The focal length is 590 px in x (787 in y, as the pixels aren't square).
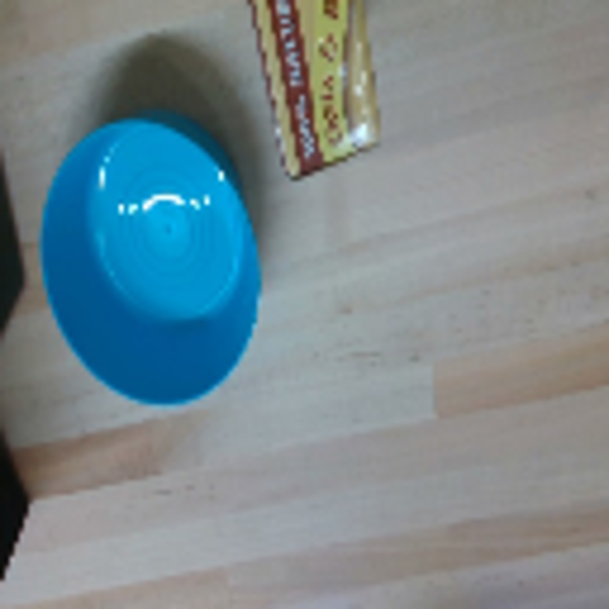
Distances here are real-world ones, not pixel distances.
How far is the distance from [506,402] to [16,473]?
31.0 cm

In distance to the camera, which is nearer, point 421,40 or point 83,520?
point 421,40

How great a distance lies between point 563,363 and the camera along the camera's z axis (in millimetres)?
346

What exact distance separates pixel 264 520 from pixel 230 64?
21.9 cm

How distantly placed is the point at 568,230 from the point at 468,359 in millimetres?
76

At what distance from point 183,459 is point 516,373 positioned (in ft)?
0.685

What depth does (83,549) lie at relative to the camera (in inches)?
15.82

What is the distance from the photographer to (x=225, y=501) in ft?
1.271

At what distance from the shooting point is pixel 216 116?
0.309m

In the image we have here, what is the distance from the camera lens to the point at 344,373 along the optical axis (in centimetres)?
35.2

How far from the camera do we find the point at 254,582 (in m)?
0.405

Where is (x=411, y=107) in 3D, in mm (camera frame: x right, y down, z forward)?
(54, -74, 299)

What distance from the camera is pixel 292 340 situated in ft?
1.141

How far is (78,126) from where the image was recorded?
314mm

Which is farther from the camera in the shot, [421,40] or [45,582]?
[45,582]

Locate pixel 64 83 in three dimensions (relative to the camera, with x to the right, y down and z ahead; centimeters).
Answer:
(-12.4, -8.5, 30.6)

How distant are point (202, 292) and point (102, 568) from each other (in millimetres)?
173

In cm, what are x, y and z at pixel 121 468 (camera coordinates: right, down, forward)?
(-11.8, 8.0, 38.0)

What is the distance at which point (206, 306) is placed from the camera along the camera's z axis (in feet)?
1.141

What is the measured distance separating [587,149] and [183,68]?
209mm
